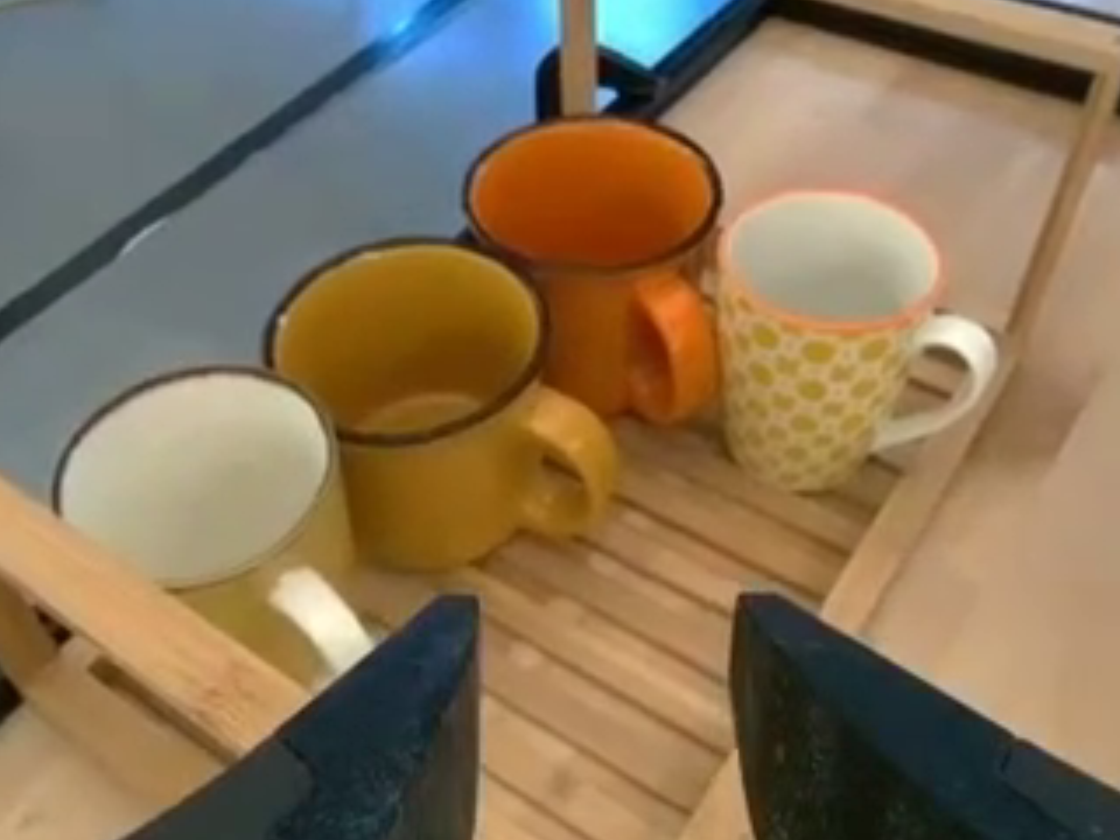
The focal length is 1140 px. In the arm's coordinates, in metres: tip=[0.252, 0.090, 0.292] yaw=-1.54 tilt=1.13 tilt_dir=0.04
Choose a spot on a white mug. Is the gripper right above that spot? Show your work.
White mug: at (208, 481)
Going straight down, the gripper lands: below the picture
Offset right in the picture ≈ -0.111 m
Offset up in the picture ≈ 0.192 m
Picture right, in the arm's axes = (cos(yaw), sin(yaw)) = (cos(-1.54), sin(-1.54)) = (0.031, -1.000)
Picture up, in the arm's axes = (-sin(yaw), cos(yaw)) = (1.000, 0.031)
Move = offset right × picture right + offset up × picture up = -0.111 × (0.031, -1.000) + 0.192 × (1.000, 0.031) = (0.189, 0.117) m
Goal = tip + move = (0.252, 0.090) + (0.189, 0.117) = (0.441, 0.207) m
Distance to move = √(0.189² + 0.117²) = 0.222 m
Lined up (within 0.02 m)? 0.222 ≥ 0.02, so no
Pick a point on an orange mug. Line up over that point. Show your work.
Orange mug: at (589, 236)
Going straight down, the gripper lands: below the picture
Offset right in the picture ≈ 0.027 m
Offset up in the picture ≈ 0.383 m
Picture right, in the arm's axes = (cos(yaw), sin(yaw)) = (cos(-1.54), sin(-1.54)) = (0.031, -1.000)
Picture up, in the arm's axes = (-sin(yaw), cos(yaw)) = (1.000, 0.031)
Move = offset right × picture right + offset up × picture up = 0.027 × (0.031, -1.000) + 0.383 × (1.000, 0.031) = (0.384, -0.015) m
Goal = tip + move = (0.252, 0.090) + (0.384, -0.015) = (0.636, 0.075) m
Distance to move = √(0.384² + (-0.015)²) = 0.384 m
Lined up before moving (within 0.02 m)? 0.384 ≥ 0.02, so no
